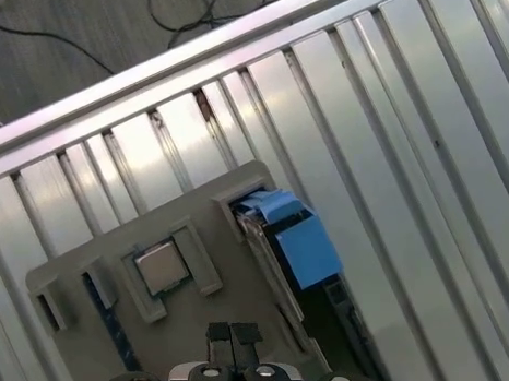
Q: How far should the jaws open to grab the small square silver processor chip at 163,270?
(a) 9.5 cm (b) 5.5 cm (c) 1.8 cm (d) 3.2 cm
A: d
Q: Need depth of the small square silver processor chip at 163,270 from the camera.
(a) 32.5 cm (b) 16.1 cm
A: a
